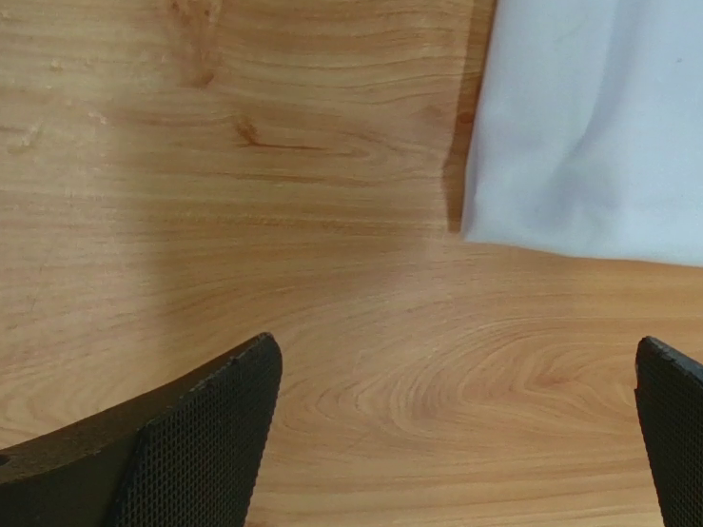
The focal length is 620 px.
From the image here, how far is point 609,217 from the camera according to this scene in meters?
0.204

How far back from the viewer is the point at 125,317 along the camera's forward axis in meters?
0.203

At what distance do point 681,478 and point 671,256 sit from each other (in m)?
0.130

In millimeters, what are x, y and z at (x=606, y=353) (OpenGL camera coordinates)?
(106, -38, -243)

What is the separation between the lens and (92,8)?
0.180 m

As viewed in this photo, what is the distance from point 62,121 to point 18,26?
0.025 metres

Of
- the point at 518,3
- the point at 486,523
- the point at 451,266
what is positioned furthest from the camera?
the point at 486,523

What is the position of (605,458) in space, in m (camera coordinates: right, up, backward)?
(0.112, -0.087, -0.257)

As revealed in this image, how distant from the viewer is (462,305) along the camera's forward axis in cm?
22.4

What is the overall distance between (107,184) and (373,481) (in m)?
0.138

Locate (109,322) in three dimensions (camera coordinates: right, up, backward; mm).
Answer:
(-72, -18, -202)

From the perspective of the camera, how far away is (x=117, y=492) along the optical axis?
0.085 metres

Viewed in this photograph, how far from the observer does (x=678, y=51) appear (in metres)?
0.197

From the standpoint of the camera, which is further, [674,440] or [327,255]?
[327,255]

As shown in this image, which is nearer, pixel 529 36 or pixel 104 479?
pixel 104 479

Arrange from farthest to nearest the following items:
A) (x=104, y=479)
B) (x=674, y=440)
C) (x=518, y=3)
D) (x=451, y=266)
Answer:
(x=451, y=266) → (x=518, y=3) → (x=674, y=440) → (x=104, y=479)

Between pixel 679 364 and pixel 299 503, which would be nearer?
pixel 679 364

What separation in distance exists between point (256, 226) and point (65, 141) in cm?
5.6

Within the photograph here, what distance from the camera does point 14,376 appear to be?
0.659 feet

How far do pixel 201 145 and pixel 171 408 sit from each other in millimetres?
110

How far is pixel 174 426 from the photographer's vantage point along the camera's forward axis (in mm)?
100

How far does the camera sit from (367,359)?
22.2 centimetres

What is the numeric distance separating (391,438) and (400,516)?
3.5 centimetres
